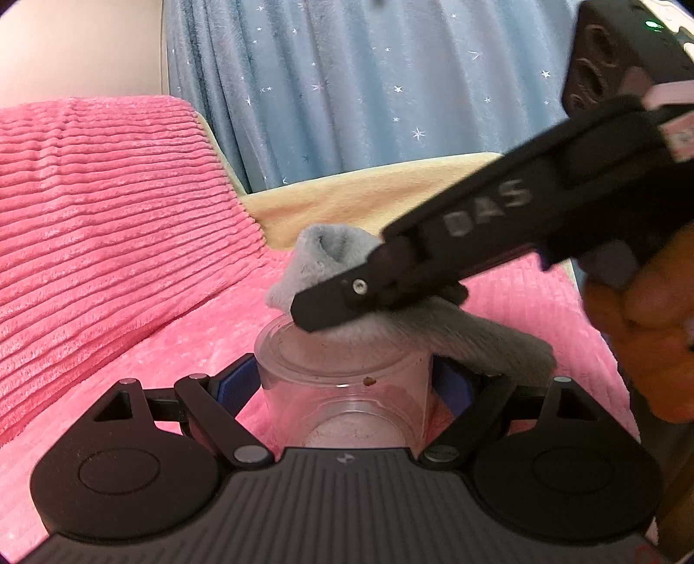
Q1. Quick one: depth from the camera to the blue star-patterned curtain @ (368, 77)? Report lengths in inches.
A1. 22.8

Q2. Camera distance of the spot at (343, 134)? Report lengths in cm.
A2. 64.2

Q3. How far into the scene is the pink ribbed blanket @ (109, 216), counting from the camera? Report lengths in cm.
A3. 35.4

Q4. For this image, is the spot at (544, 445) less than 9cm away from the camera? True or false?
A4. true

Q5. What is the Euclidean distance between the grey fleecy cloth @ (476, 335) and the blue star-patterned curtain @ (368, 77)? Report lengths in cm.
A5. 64.2

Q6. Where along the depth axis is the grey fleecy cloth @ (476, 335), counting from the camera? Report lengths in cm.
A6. 11.3

